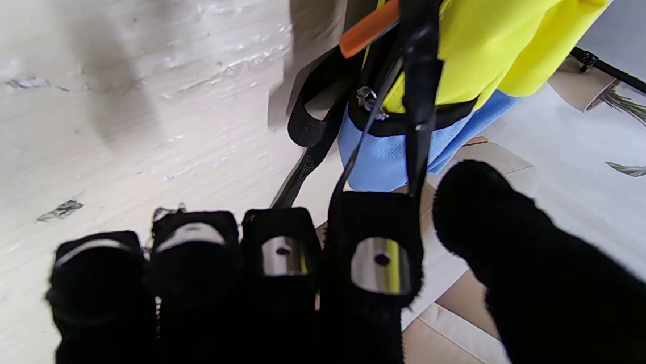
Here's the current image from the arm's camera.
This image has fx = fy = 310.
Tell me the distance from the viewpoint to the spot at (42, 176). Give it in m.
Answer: 0.107 metres
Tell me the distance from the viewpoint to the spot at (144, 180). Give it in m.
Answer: 0.145 metres
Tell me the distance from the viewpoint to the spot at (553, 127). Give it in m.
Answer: 0.743 metres
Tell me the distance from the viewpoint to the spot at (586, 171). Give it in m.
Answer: 0.674 metres
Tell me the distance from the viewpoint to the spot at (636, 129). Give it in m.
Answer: 0.748 metres
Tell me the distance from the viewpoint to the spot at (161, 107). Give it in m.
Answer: 0.122 metres
